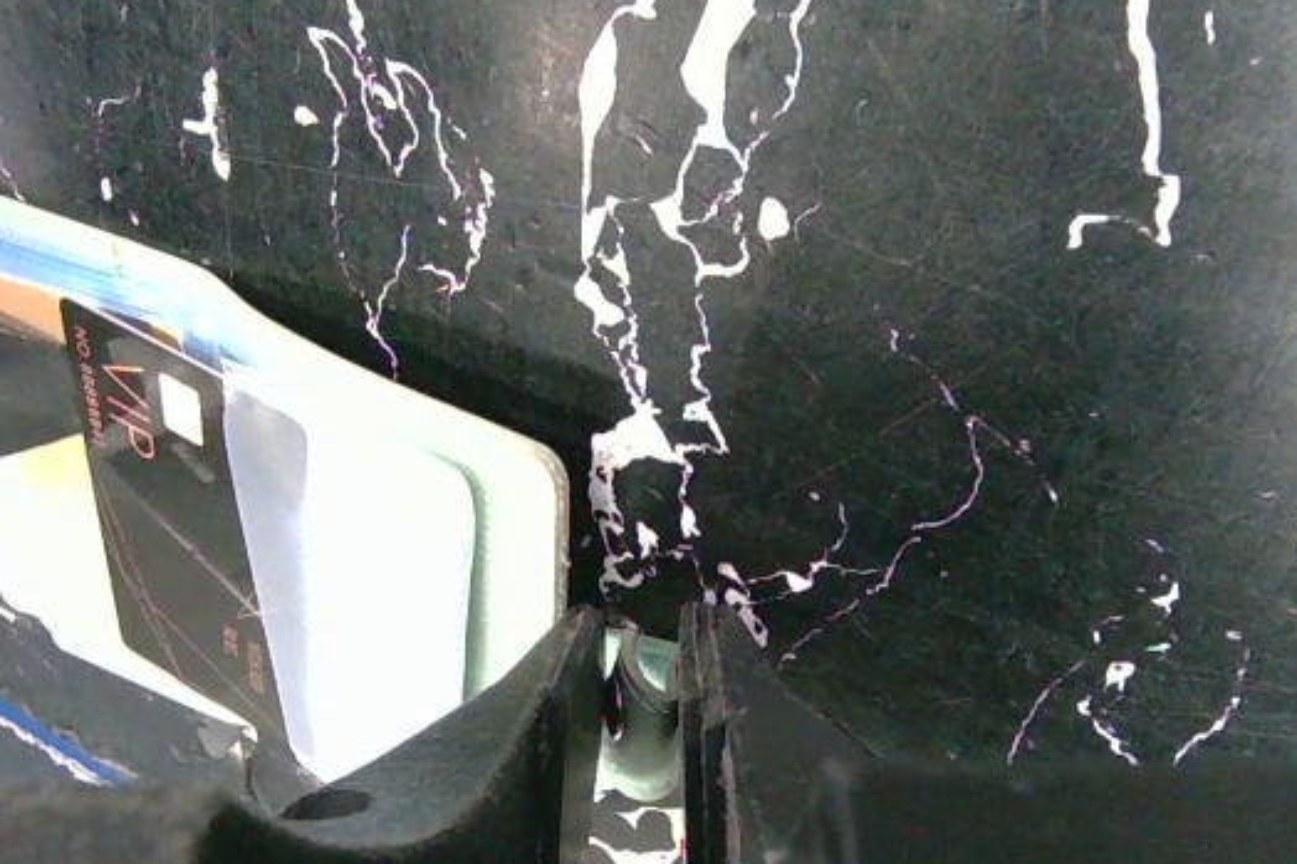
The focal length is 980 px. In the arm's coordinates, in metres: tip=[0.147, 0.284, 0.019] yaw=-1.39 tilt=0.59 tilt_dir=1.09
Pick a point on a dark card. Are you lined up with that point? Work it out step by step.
Dark card: at (152, 404)
Going straight down, the gripper lands at: (660, 601)
Error right in the picture ≈ -0.087 m
Error up in the picture ≈ 0.022 m
Picture right, in the arm's axes = (cos(yaw), sin(yaw)) = (cos(-1.39), sin(-1.39)) = (0.180, -0.984)
Picture up, in the arm's axes = (-sin(yaw), cos(yaw)) = (0.984, 0.180)
Move = error right × picture right + error up × picture up = -0.087 × (0.180, -0.984) + 0.022 × (0.984, 0.180) = (0.006, 0.090) m
Target = tip + move = (0.147, 0.284) + (0.006, 0.090) = (0.153, 0.374) m
Distance to move = √(0.006² + 0.090²) = 0.090 m
Lined up (within 0.02 m)? 0.090 ≥ 0.02, so no
